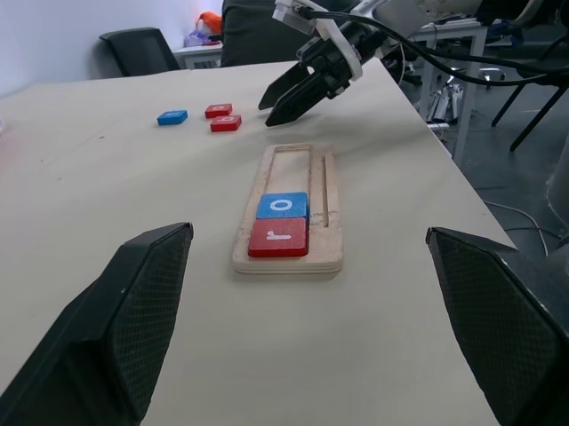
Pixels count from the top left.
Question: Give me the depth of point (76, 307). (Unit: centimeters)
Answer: Roughly 6.1 cm from the viewpoint.

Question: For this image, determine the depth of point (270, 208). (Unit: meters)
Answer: I'd say 0.215 m.

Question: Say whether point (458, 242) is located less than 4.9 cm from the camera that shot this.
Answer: nope

